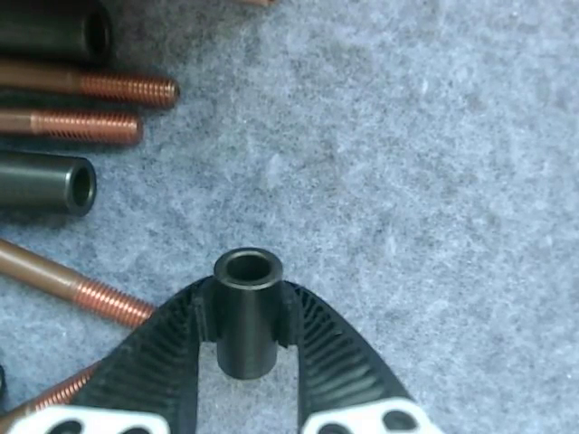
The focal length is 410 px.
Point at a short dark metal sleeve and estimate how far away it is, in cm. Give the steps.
Location: (39, 183)
Endpoints: (44, 211), (49, 156)
Size in the image = sqrt((49 - 44)^2 + (211 - 156)^2) = 55 px
Actual size: about 1.7 cm
Depth = focal length * actual size / size in the image = 410 * 1.7 / 55 = 12.7 cm
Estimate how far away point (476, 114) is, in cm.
12.9
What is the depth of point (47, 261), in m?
0.128
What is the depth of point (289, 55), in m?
0.130
